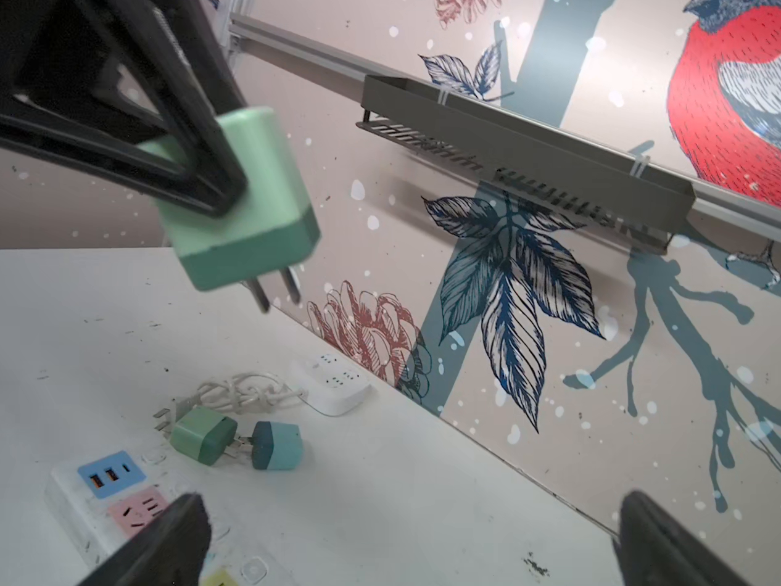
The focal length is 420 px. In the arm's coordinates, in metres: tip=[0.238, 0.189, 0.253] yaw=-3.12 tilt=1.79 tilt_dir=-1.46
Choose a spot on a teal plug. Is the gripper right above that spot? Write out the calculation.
Teal plug: pixel (276, 439)
Spot straight below the gripper: below the picture
Error right in the picture ≈ -0.059 m
Error up in the picture ≈ 0.296 m
Picture right, in the arm's axes = (cos(yaw), sin(yaw)) = (cos(-3.12), sin(-3.12)) = (-1.000, -0.022)
Picture up, in the arm's axes = (-sin(yaw), cos(yaw)) = (0.022, -1.000)
Move = error right × picture right + error up × picture up = -0.059 × (-1.000, -0.022) + 0.296 × (0.022, -1.000) = (0.066, -0.295) m
Target = tip + move = (0.238, 0.189) + (0.066, -0.295) = (0.304, -0.106) m
Distance to move = √(0.066² + (-0.295)²) = 0.302 m
Lined up (within 0.02 m)? 0.302 ≥ 0.02, so no
